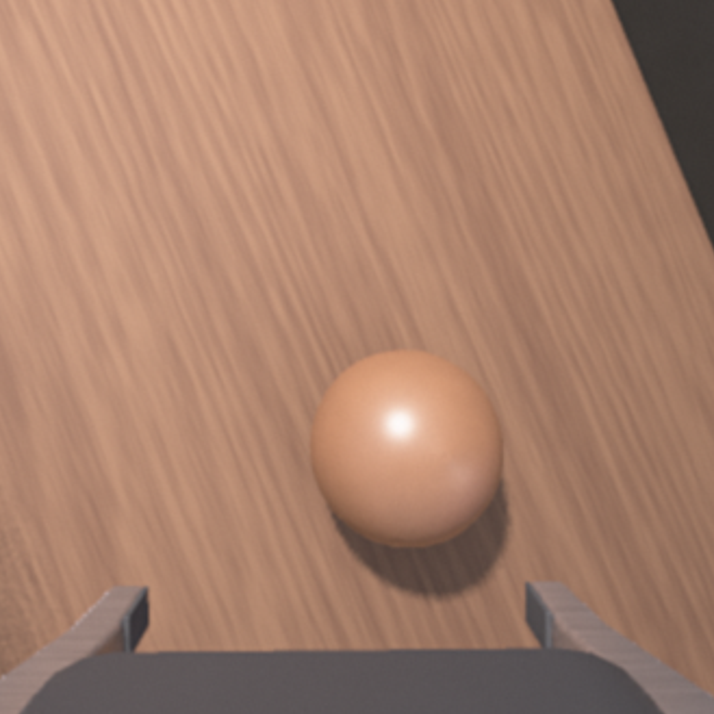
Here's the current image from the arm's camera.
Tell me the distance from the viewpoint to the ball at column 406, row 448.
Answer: 20 cm
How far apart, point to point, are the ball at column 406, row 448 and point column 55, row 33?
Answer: 20 cm
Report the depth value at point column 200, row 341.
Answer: 24 cm
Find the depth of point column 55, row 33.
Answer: 23 cm
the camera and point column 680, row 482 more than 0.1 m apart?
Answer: Yep
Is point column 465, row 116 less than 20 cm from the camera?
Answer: Nope
